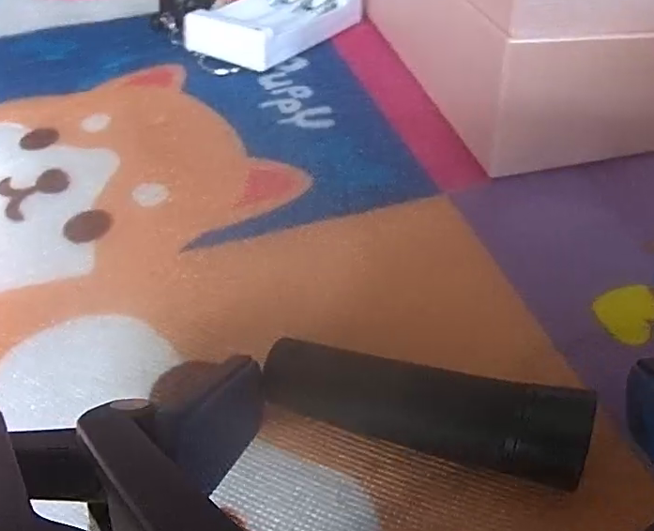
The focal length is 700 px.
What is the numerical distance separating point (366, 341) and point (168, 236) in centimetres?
7.4

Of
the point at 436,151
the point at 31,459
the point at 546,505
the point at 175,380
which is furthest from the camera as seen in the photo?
the point at 436,151

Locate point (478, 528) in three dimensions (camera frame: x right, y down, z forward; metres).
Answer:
(0.031, 0.057, 0.142)

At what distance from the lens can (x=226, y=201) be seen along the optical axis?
0.229m

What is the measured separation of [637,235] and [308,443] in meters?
0.124

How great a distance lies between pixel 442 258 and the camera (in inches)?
8.04

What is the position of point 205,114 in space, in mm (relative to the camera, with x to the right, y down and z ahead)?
(-49, -58, 269)

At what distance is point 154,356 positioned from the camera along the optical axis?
0.595 feet

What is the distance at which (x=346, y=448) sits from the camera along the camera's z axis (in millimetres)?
157

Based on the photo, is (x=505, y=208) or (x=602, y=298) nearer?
(x=602, y=298)

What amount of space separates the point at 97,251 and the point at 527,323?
0.130m

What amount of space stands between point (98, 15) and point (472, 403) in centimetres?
29.7

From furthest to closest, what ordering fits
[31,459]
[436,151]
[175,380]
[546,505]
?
[436,151], [175,380], [546,505], [31,459]

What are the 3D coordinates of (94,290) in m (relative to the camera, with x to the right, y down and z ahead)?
(-0.069, 0.008, 0.200)

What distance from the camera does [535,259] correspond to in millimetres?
202

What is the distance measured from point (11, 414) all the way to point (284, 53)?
0.190 metres

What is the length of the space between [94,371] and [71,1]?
0.256 meters

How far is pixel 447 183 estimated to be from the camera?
0.232 m

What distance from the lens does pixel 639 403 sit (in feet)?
0.412

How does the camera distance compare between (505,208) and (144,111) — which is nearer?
(505,208)

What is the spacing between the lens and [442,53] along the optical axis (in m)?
0.247

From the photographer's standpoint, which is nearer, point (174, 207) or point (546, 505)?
point (546, 505)

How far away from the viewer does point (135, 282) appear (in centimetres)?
20.2
